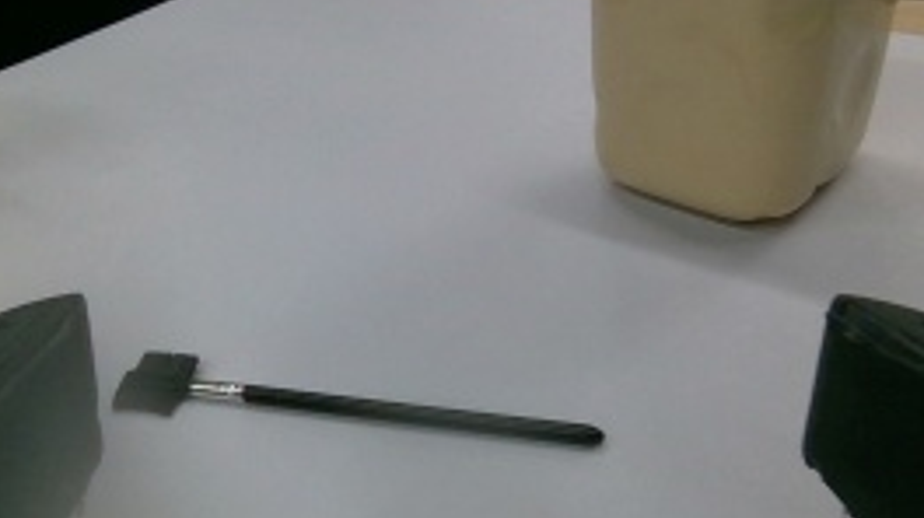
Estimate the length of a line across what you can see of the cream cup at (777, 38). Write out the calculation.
Real span ≈ 9.6 cm
Opposite edges: (593, 38), (887, 38)
Span in the image = 887 - 593 = 294 px
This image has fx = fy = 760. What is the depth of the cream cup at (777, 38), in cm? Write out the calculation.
Depth = focal length · real span / span in the image = 760 · 9.6 / 294 = 24.8 cm
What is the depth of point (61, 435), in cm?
7.2
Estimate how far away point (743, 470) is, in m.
0.20
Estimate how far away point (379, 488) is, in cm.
21.6
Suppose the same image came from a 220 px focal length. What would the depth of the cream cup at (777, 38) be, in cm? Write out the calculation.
Depth = focal length · real span / span in the image = 220 · 9.6 / 294 = 7.2 cm
